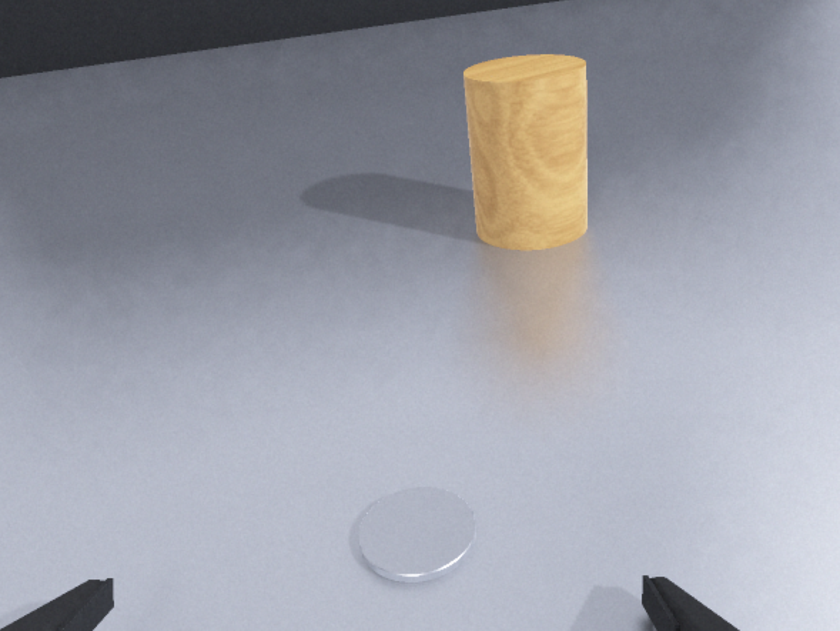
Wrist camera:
Measured sideways from the fingers, the position of point [735, 99] is 16.7 centimeters right.
The planar move that aligns the end effector with the cylinder at [528, 150] is 3.9 centimeters right and 8.8 centimeters up.
To reach point [715, 576], the hand has to go right.
Seen from the hand camera, aiming at point [735, 99] calls for a shift up.
